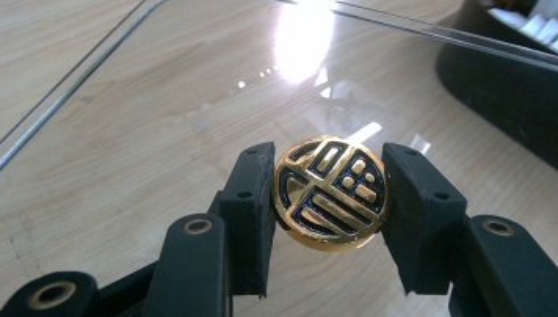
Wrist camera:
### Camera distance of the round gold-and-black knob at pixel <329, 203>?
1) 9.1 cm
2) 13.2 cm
1

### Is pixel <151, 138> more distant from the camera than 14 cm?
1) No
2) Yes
2

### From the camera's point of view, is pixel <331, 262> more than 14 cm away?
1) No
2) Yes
2

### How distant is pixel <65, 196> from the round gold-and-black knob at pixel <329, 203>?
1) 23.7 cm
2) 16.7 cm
2

